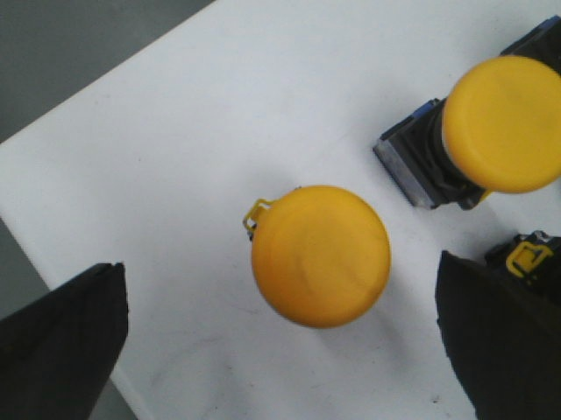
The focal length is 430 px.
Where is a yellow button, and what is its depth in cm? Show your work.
Pixel: (501, 118)
Edge pixels: (501, 57), (501, 191)
Size in pixels = 191 - 57 = 134 px
Actual size ~ 3.7 cm
Distance from the camera = focal length * actual size / size in pixels = 430 * 3.7 / 134 = 11.9 cm
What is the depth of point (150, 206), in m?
0.185
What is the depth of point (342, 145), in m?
0.191
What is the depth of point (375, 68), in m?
0.195
